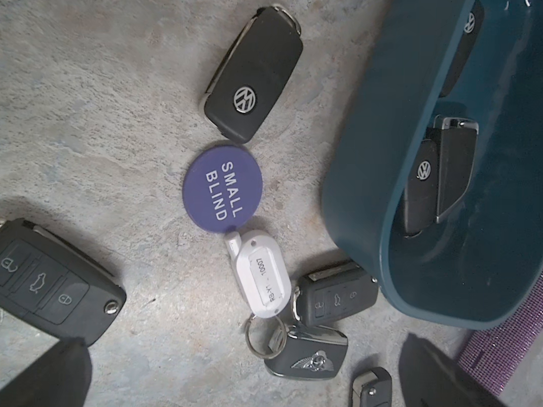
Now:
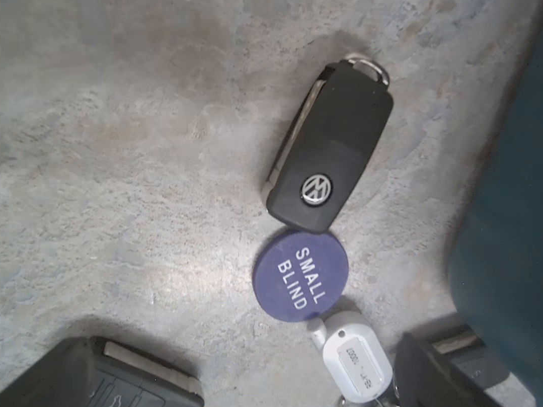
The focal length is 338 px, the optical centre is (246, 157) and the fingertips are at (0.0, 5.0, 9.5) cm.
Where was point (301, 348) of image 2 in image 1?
[218, 264]
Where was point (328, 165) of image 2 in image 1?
[254, 81]
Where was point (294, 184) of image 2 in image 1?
[228, 90]
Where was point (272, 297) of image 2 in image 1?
[198, 205]
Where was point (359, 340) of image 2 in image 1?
[267, 252]
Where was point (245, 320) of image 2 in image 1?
[171, 228]
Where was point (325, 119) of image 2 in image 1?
[255, 43]
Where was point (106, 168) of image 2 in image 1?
[66, 49]
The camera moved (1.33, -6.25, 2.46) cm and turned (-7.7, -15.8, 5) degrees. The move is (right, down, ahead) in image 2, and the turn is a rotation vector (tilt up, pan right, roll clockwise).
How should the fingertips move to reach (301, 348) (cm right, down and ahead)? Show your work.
Same point in image 1: (218, 264)
Lens distortion: small
With the camera's turn undone = (218, 264) rotated by (7.7, 15.8, -5) degrees = (319, 215)
Shift in y = 215 - 348 = -133 px
Pixels from centre = 215 - 157 = 58 px
Depth = (focal length * move down - pixels from centre * move ahead) / shift = (338 * (-6.25) - 58 * 2.46) / (-133) = (-2112.5 - 142.68) / (-133) = -2255.18 / (-133) = 17.0 cm
Right of the camera: about 2.8 cm
Down from the camera: about 9.0 cm
From the fingertips = (right, down, depth) - fingertips = (2.8, 9.0, 17.0) - (0.0, 5.0, 9.5) = (2.8, 4.0, 7.5) cm
Between the fingers? no
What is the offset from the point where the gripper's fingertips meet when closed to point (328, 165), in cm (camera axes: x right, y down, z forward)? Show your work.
Same point in image 1: (254, 81)
Lens distortion: small
With the camera's turn undone = (254, 81) rotated by (7.7, 15.8, -5) degrees = (343, 22)
Shift in y = 22 - 165 = -143 px
Pixels from centre = 22 - 157 = -135 px
Depth = (focal length * move down - pixels from centre * move ahead) / shift = (338 * (-6.25) - (-135) * 2.46) / (-143) = (-2112.5 - (-332.1)) / (-143) = -1780.4 / (-143) = 12.5 cm
Right of the camera = (x - centre x) * depth / focal length = (328 - 246) * 12.5 / 338 = 3.0 cm
Down from the camera = (y - centre y) * depth / focal length = (165 - 157) * 12.5 / 338 = 0.3 cm
From the fingertips = (right, down, depth) - fingertips = (3.0, 0.3, 12.5) - (0.0, 5.0, 9.5) = (3.0, -4.7, 3.0) cm
Between the fingers? no
